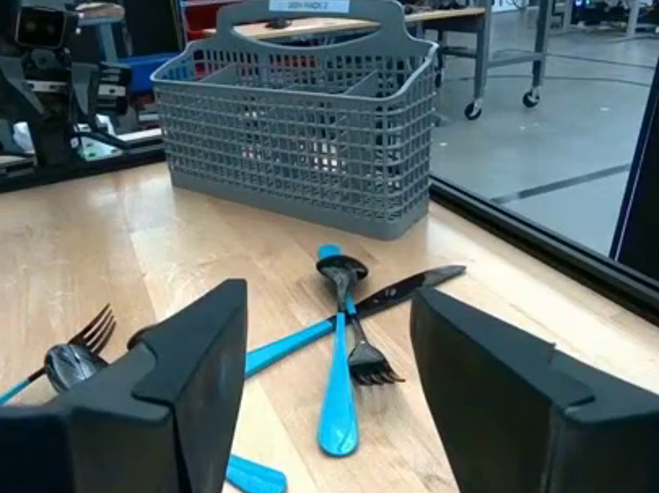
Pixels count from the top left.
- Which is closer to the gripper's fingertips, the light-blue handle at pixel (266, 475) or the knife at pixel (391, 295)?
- The light-blue handle.
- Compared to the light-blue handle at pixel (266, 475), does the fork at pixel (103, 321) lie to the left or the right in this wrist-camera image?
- Left.
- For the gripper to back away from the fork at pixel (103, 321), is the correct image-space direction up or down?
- Up.
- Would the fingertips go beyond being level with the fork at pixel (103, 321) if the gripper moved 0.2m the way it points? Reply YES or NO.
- NO.
